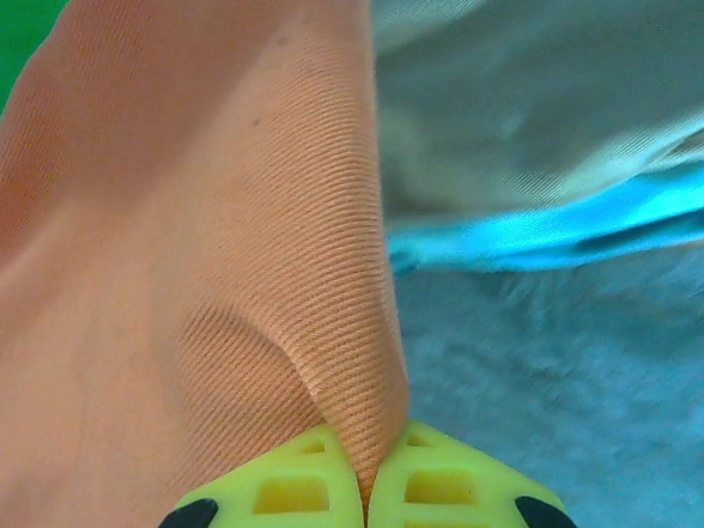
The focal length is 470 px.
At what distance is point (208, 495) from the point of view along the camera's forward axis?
0.065 metres

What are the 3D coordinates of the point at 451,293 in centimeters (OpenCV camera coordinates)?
(7.4, 2.2, 34.5)

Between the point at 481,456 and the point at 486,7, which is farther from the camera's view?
the point at 486,7

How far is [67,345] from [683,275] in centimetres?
33.2

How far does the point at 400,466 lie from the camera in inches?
2.82

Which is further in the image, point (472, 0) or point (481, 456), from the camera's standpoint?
point (472, 0)

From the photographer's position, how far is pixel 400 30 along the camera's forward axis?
0.249 metres

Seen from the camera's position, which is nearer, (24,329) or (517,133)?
(24,329)

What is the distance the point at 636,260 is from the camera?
30.0 cm

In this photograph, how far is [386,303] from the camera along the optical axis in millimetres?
81

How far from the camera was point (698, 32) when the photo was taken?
0.192 meters

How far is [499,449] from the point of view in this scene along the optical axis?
314 mm

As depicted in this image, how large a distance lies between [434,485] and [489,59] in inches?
8.61

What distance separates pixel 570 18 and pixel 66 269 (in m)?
0.244

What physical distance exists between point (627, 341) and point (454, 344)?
0.112 meters

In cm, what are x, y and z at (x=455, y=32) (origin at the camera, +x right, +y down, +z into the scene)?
(5.4, -12.0, 24.2)

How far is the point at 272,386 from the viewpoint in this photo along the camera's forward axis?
88mm
